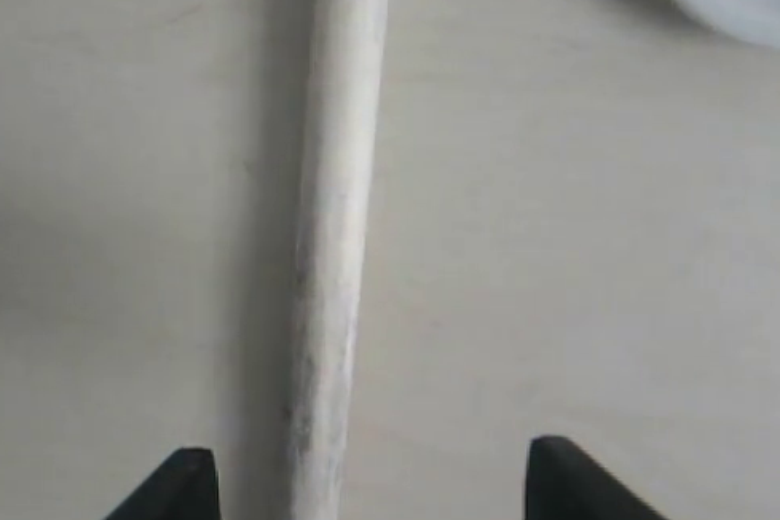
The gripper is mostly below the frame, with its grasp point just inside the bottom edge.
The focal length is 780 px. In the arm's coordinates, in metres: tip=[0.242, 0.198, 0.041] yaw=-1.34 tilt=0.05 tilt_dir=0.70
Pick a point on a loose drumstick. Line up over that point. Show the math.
Loose drumstick: pixel (323, 299)
Where the gripper would land: (369, 358)
Error right in the image ~ -0.010 m
Error up in the image ~ 0.013 m
Image right, in the arm's axes = (cos(yaw), sin(yaw)) = (cos(-1.34), sin(-1.34)) = (0.229, -0.973)
Image up, in the arm's axes = (-sin(yaw), cos(yaw)) = (0.973, 0.229)
Move = error right * image right + error up * image up = -0.010 * (0.229, -0.973) + 0.013 * (0.973, 0.229) = (0.010, 0.013) m
Target = tip + move = (0.242, 0.198) + (0.010, 0.013) = (0.252, 0.211) m
Length of the move = sqrt(0.010**2 + 0.013**2) = 0.016 m
Already lined up (within 0.02 m)? 0.016 < 0.02, so yes
